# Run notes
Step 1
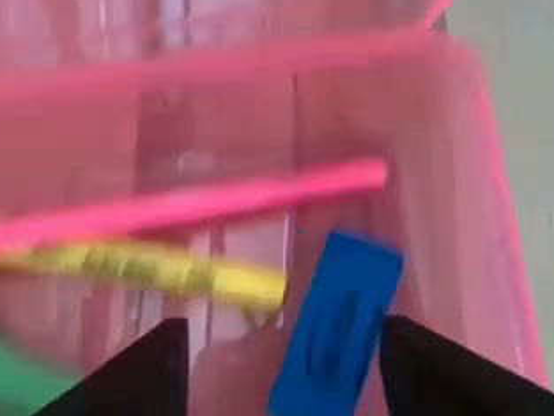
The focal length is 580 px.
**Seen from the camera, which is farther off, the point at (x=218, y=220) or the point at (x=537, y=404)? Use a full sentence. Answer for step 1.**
From the camera's viewpoint, the farther of the point at (x=218, y=220) and the point at (x=537, y=404) is the point at (x=218, y=220).

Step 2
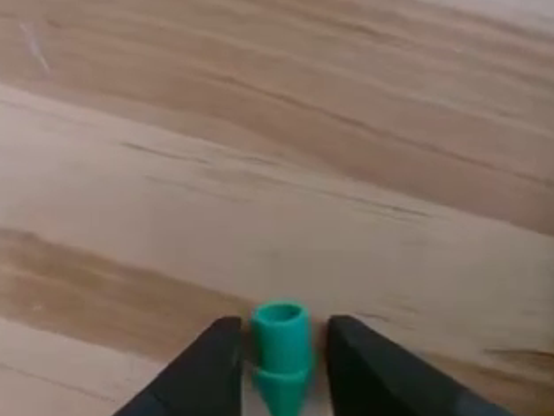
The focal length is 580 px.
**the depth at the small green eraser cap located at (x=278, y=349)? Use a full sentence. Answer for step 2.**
The picture puts the small green eraser cap located at (x=278, y=349) at a depth of 0.097 meters.

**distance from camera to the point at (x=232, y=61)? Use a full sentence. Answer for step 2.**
From where the picture was taken, the point at (x=232, y=61) is about 0.094 meters away.

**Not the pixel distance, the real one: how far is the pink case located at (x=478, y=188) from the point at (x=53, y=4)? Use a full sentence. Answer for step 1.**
Measured point to point, the pink case located at (x=478, y=188) and the point at (x=53, y=4) are 0.130 meters apart.

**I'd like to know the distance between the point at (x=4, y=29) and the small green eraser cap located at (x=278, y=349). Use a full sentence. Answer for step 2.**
A straight line from the point at (x=4, y=29) to the small green eraser cap located at (x=278, y=349) would be 0.070 meters long.

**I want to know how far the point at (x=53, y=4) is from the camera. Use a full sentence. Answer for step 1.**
The camera sees the point at (x=53, y=4) at a depth of 0.166 meters.

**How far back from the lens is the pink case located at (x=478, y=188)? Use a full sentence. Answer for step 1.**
Measured from the camera, the pink case located at (x=478, y=188) is 0.151 meters away.

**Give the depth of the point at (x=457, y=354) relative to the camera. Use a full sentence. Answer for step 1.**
Measured from the camera, the point at (x=457, y=354) is 0.087 meters away.

